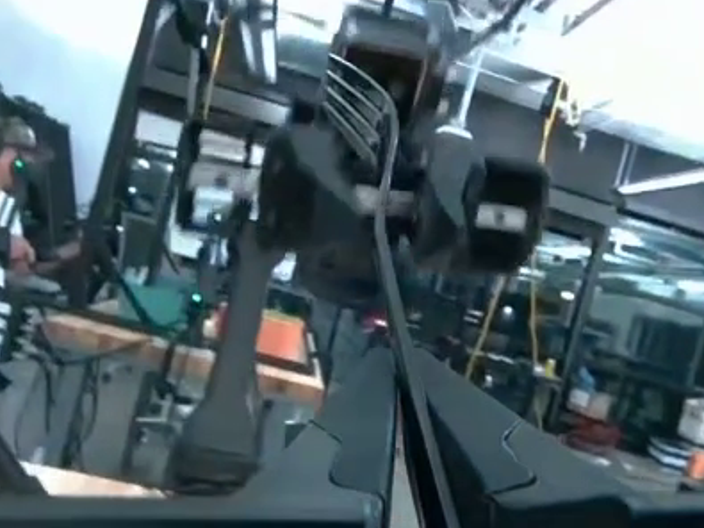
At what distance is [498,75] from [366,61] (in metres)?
4.367

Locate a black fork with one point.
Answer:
[384,231]

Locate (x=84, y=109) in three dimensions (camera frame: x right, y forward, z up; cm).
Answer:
(-149.7, 324.9, 86.3)

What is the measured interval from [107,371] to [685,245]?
4.545 m

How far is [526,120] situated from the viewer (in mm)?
4545

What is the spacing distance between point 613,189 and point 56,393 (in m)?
4.264

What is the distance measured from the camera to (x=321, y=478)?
0.061 metres

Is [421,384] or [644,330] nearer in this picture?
[421,384]

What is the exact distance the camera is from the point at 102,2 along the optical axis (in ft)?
10.683

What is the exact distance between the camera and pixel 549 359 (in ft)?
15.421

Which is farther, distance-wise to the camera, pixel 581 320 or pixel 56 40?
pixel 581 320

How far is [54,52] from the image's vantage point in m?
3.199

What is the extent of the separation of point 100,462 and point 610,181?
4178 millimetres

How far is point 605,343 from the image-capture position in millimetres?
4703

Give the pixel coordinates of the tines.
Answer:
(357, 95)

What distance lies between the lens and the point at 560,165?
15.143 ft

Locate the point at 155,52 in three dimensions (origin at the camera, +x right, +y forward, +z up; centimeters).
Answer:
(-104.2, 309.1, 112.2)

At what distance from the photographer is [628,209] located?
465.9 cm

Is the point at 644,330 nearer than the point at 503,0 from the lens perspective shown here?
No
